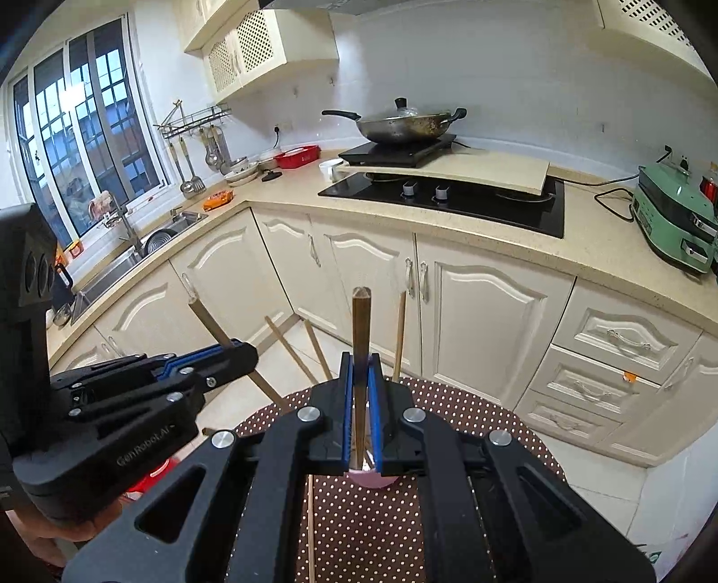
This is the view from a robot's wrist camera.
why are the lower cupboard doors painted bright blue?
they aren't blue, the lower cupboard doors are a cream or off-white colour.
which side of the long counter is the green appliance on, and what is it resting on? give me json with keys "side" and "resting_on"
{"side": "right", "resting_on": "countertop"}
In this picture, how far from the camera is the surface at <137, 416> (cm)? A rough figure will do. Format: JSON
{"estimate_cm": 7}
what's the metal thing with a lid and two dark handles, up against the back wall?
it's a wok-style pan with a lid on it.
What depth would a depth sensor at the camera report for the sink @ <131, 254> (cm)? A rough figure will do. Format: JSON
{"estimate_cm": 104}
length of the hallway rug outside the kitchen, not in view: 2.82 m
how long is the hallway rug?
the hallway rug is 2.82 m long.
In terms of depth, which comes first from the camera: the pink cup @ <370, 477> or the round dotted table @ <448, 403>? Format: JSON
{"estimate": "pink cup"}
